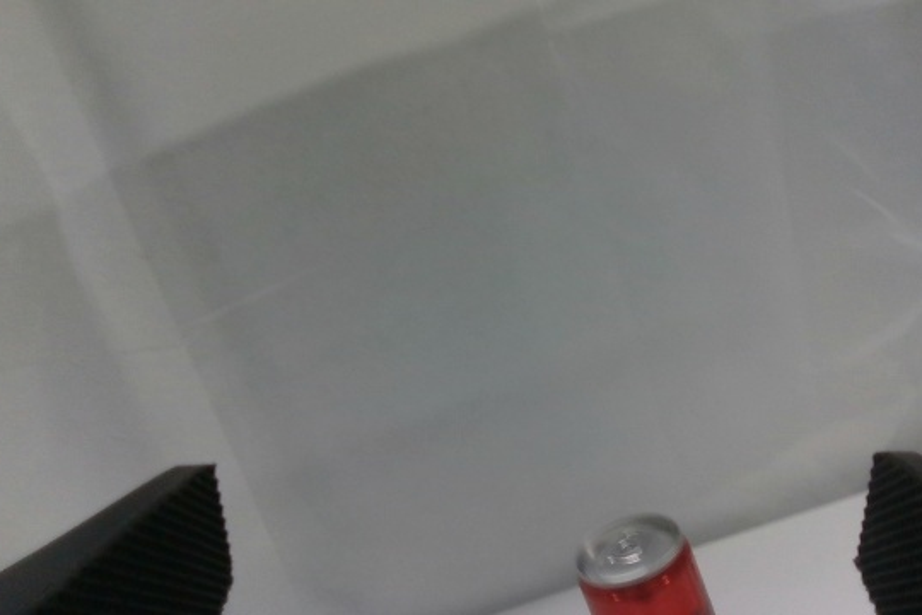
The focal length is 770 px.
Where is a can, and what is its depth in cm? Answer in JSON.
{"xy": [641, 579], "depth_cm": 31.3}
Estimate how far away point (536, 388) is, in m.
0.595
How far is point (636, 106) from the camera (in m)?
0.549
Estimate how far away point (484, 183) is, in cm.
55.8
